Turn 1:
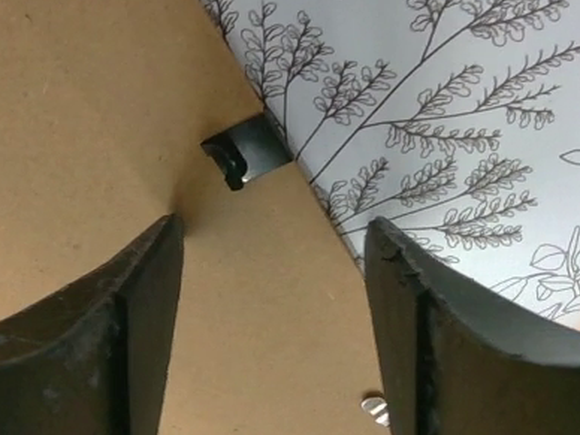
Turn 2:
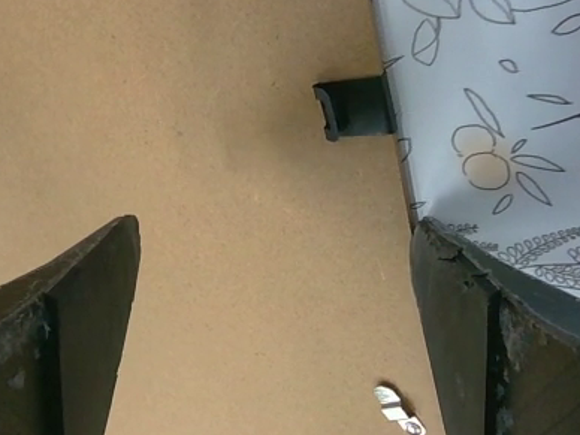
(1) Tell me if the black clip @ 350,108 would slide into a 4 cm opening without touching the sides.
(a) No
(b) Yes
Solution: (b) Yes
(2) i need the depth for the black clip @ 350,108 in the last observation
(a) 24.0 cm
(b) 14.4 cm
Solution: (b) 14.4 cm
